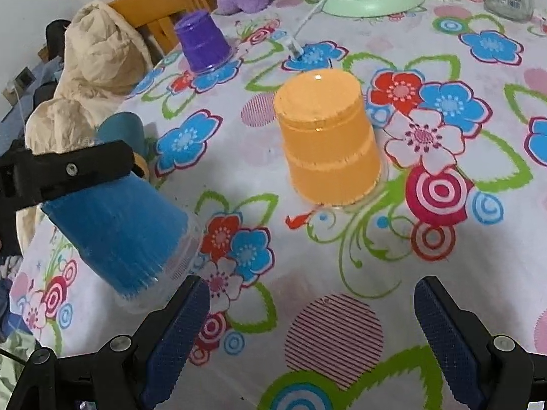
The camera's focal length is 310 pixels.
Q1. Please work out how wide the orange cup @ 331,141 is. (Unit: cm)
A1. 5.7 cm

Q2. What's the biggest dimension of the orange cup @ 331,141, in cm?
A2. 9.2 cm

Q3. I'm trying to figure out if the orange cup @ 331,141 or the blue cup @ 124,236 is closer to the camera. Which?
A3. The blue cup

